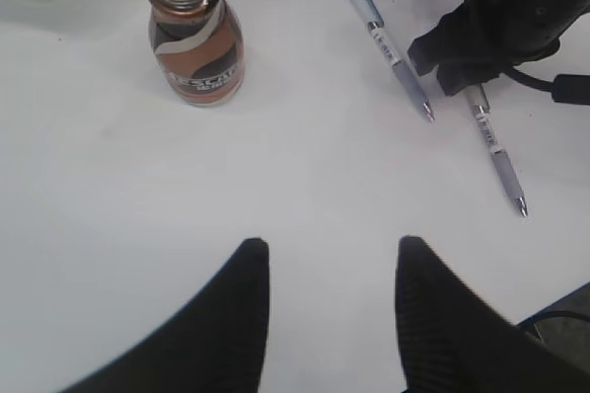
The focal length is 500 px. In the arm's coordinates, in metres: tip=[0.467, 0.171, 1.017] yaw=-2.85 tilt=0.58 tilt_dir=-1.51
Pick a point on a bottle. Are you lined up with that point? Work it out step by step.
Bottle: at (195, 31)
Where the gripper would land: (277, 252)
Offset right in the image ≈ -0.056 m
Offset up in the image ≈ 0.121 m
Image right, in the arm's axes = (cos(yaw), sin(yaw)) = (cos(-2.85), sin(-2.85)) = (-0.958, -0.287)
Image up, in the arm's axes = (-sin(yaw), cos(yaw)) = (0.287, -0.958)
Move = offset right * image right + offset up * image up = -0.056 * (-0.958, -0.287) + 0.121 * (0.287, -0.958) = (0.088, -0.100) m
Goal = tip + move = (0.467, 0.171) + (0.088, -0.100) = (0.555, 0.071) m
Length of the move = sqrt(0.088^2 + (-0.100)^2) = 0.133 m
Lined up (within 0.02 m)? 0.133 >= 0.02, so no
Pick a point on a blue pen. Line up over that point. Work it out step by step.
Blue pen: at (361, 1)
Where the gripper would land: (277, 252)
Offset right in the image ≈ 0.063 m
Offset up in the image ≈ 0.204 m
Image right, in the arm's axes = (cos(yaw), sin(yaw)) = (cos(-2.85), sin(-2.85)) = (-0.958, -0.287)
Image up, in the arm's axes = (-sin(yaw), cos(yaw)) = (0.287, -0.958)
Move = offset right * image right + offset up * image up = 0.063 * (-0.958, -0.287) + 0.204 * (0.287, -0.958) = (-0.002, -0.214) m
Goal = tip + move = (0.467, 0.171) + (-0.002, -0.214) = (0.465, -0.043) m
Length of the move = sqrt((-0.002)^2 + (-0.214)^2) = 0.214 m
Lined up before the move (within 0.02 m)? 0.214 >= 0.02, so no
